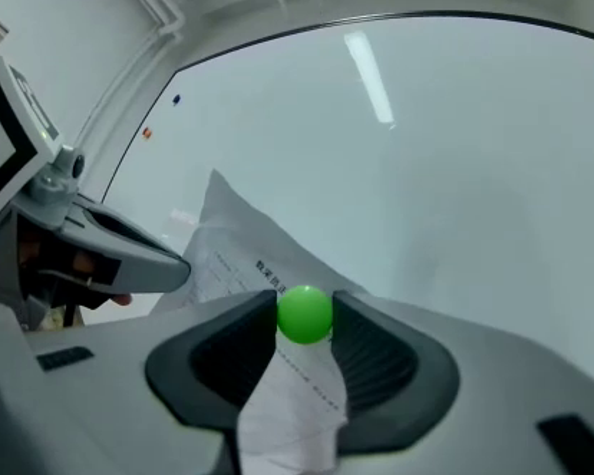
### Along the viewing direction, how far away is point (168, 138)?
39.8 cm from the camera.

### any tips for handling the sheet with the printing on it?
grip lightly, avoid creasing or tearing

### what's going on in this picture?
A wide-angle gripper view shows dark fingers at a green ball, with a printed sheet of paper behind it and a large whiteboard in the background.

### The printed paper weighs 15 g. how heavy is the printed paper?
The printed paper weighs 15 g.

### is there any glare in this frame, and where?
yes, a light reflection on the upper whiteboard

